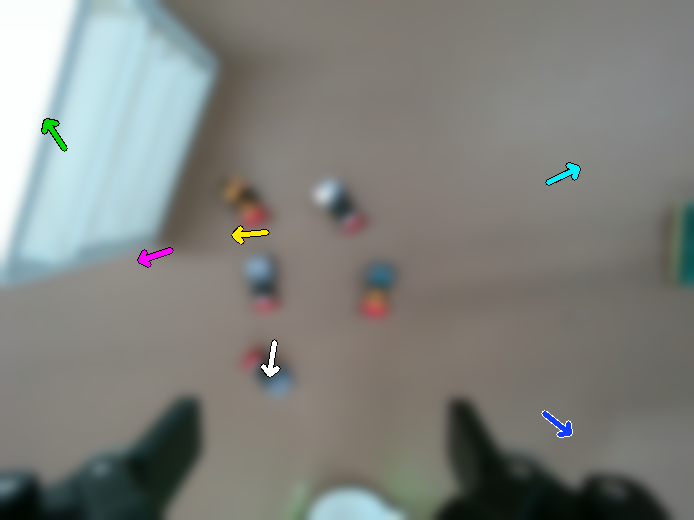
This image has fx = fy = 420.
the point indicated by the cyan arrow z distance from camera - 61.6 cm.
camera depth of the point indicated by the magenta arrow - 64.7 cm.
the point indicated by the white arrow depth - 65.1 cm.
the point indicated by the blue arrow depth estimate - 69.1 cm.
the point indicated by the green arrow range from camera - 33.7 cm.
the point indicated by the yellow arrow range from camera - 63.9 cm.
